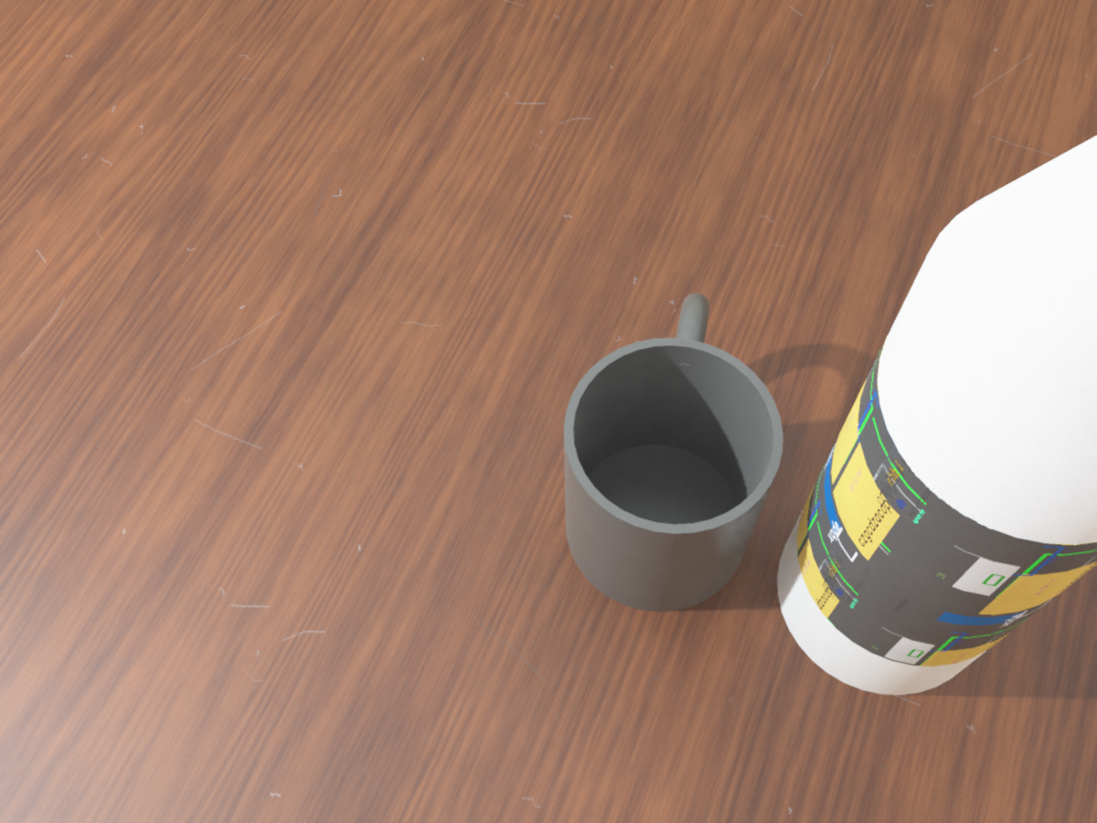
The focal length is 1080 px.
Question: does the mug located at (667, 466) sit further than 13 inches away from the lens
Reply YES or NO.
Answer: YES

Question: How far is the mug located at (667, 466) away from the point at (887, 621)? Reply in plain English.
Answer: The estimated distance from the point at (887, 621) to the mug located at (667, 466) is 4.7 inches.

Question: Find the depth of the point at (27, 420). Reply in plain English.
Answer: The distance between the lens and the point at (27, 420) is 17.3 inches.

